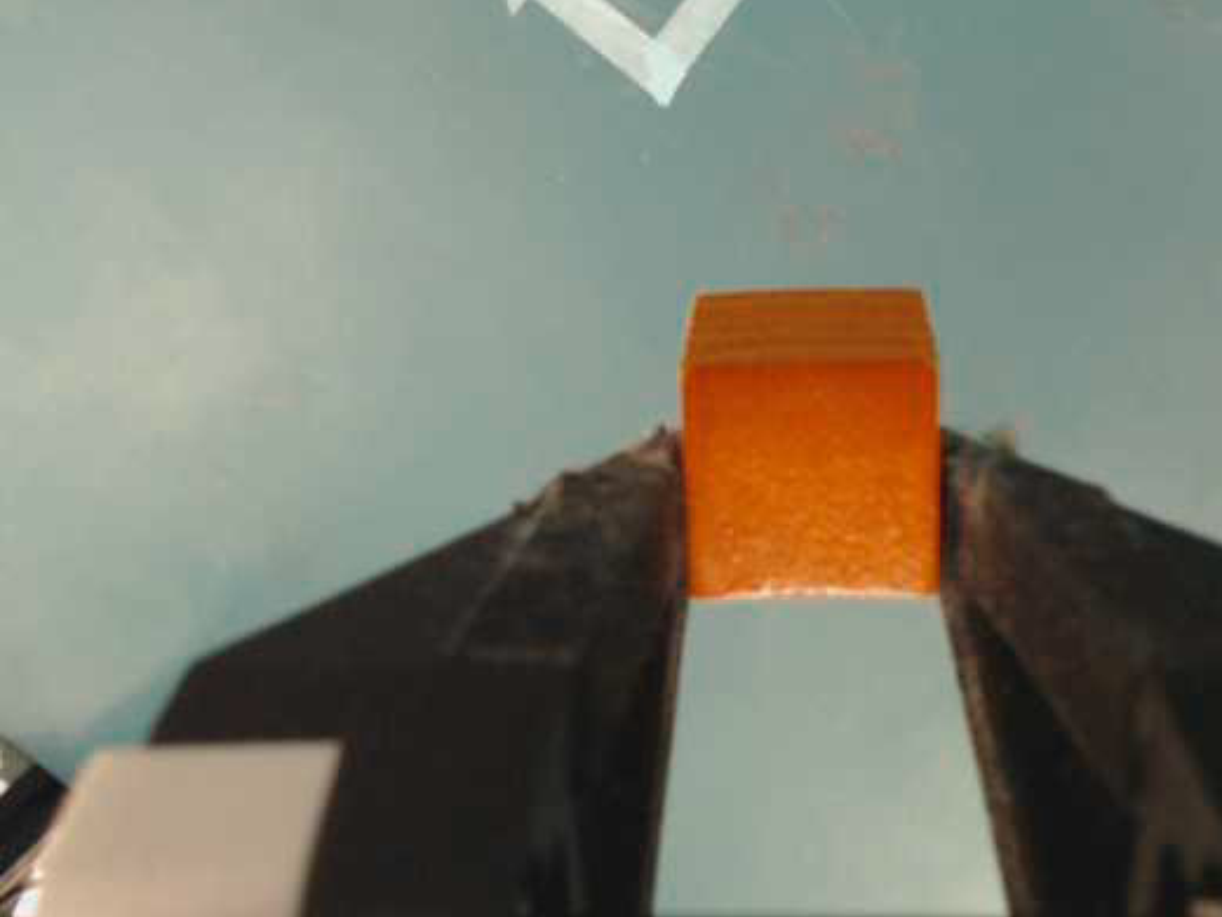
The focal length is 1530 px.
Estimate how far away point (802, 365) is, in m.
0.135
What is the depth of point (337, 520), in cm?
47.8
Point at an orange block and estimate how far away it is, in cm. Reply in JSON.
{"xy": [811, 412], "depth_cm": 13.5}
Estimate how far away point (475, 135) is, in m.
0.432
